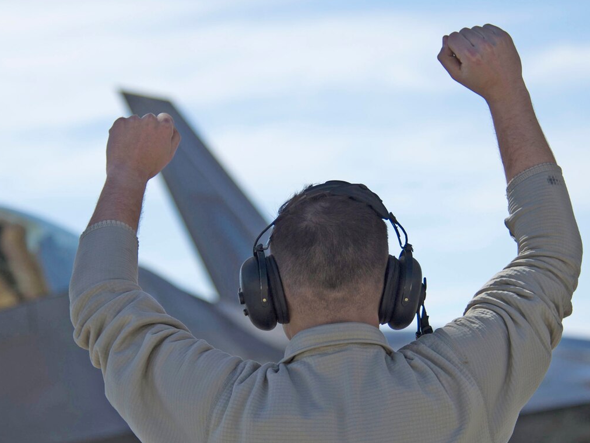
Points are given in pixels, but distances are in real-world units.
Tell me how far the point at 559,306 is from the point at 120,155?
2.40ft

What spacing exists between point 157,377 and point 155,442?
0.33 ft

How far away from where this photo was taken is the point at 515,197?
177 cm

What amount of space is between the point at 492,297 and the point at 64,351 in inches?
136

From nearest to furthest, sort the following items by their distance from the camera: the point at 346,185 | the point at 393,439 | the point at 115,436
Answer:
the point at 393,439 < the point at 346,185 < the point at 115,436

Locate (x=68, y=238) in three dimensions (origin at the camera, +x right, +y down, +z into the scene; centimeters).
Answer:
(-117, 9, 539)

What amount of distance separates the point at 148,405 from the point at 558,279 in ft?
2.17

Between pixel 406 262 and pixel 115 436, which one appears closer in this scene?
pixel 406 262

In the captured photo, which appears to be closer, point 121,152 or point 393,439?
point 393,439

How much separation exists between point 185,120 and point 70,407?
258 inches

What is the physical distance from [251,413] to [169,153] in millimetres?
545

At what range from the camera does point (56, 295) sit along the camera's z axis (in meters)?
5.01

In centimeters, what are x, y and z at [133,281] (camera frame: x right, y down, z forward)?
(-25, 9, 161)

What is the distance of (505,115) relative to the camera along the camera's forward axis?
1.80m

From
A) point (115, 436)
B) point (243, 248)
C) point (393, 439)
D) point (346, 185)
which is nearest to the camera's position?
point (393, 439)

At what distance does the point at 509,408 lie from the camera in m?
1.53

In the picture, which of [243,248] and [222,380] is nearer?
[222,380]

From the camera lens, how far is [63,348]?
4773mm

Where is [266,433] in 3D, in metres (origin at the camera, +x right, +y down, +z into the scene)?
(-0.04, 0.28, 1.38)

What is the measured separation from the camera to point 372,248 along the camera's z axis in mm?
1568

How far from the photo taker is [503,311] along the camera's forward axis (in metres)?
1.59

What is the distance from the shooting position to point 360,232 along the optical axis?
1.56 meters

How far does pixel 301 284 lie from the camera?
1.56 metres
